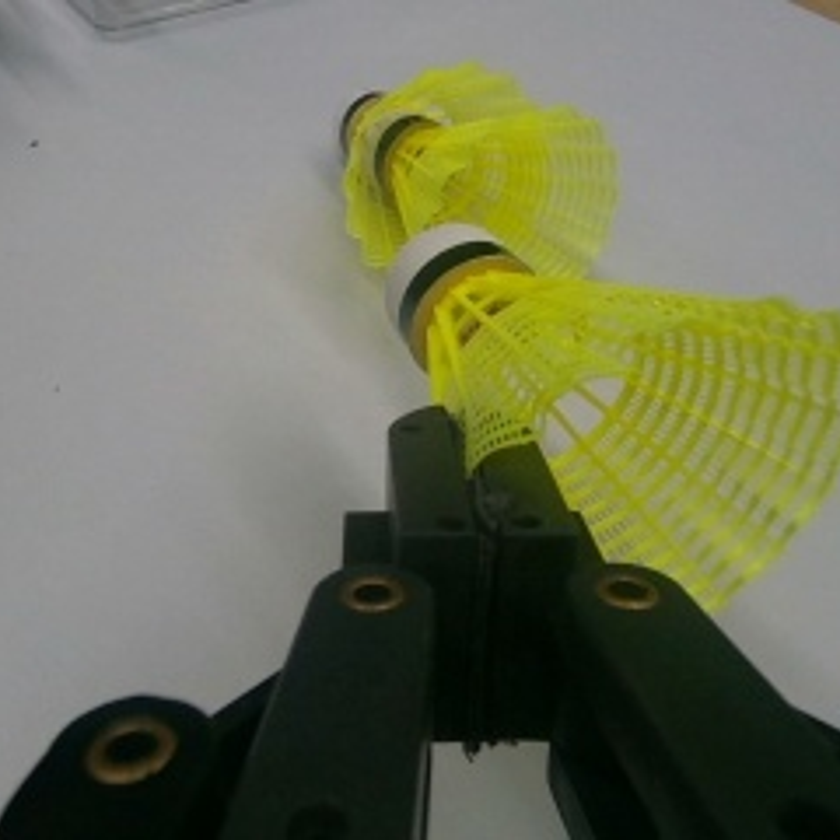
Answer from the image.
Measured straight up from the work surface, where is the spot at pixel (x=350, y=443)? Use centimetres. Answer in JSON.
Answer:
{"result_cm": 0.0}
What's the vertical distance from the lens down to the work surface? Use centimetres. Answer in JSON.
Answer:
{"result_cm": 15.6}
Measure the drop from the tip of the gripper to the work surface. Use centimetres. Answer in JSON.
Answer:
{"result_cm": 6.6}
